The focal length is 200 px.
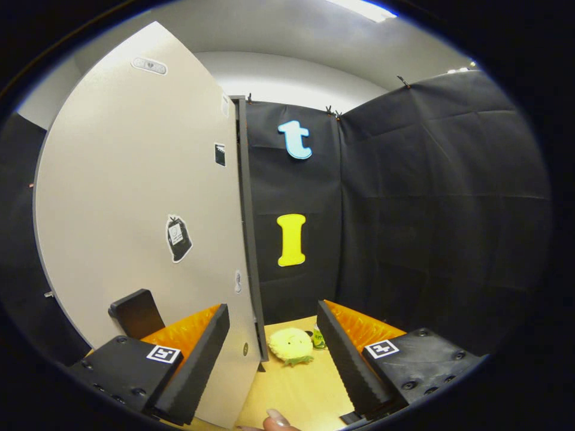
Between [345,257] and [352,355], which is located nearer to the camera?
[352,355]

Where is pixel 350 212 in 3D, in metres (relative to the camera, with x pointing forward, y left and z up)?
(1.258, -0.416, 0.023)

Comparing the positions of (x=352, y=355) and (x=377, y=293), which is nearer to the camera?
(x=352, y=355)

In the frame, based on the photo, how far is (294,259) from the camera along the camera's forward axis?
1.16 metres

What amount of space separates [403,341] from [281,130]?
124.0 cm

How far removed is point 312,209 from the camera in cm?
120.3

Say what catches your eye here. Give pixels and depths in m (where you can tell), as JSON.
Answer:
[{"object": "yellow plush toy", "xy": [290, 346], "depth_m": 0.563}, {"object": "wooden floor", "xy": [295, 389]}]

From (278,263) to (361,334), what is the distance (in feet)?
3.51

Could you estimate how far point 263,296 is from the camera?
1096 millimetres

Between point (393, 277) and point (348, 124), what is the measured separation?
1144 mm

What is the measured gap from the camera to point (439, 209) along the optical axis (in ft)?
2.14

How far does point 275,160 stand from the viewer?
1.10m

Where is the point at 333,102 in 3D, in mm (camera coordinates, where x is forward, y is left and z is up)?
(1330, -403, 1069)

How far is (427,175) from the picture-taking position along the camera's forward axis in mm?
693

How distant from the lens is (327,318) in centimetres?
11.3

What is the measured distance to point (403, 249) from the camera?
0.84 metres

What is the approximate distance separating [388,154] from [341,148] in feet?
1.51

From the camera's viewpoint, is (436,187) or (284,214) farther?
(284,214)
